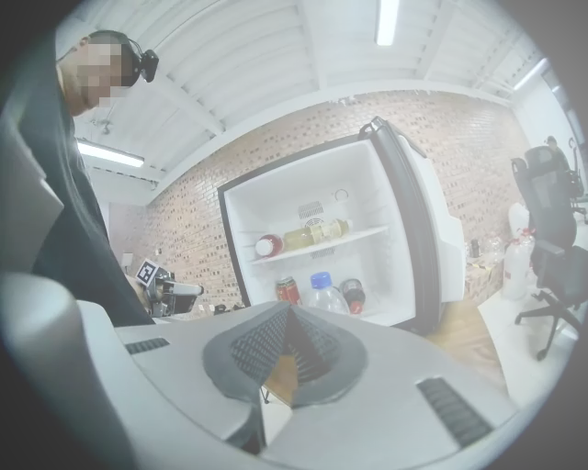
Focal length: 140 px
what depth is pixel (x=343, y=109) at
1.27 m
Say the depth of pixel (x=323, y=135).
1.32 m
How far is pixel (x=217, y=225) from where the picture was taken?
1.65 m
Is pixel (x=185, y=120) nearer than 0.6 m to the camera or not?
no
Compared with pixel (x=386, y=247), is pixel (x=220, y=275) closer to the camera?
no
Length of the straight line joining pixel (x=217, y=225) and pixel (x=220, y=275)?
0.65 m
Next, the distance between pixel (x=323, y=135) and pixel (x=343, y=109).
0.47 m
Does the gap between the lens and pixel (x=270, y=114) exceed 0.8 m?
yes
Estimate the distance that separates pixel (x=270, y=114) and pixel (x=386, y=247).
2.07 m
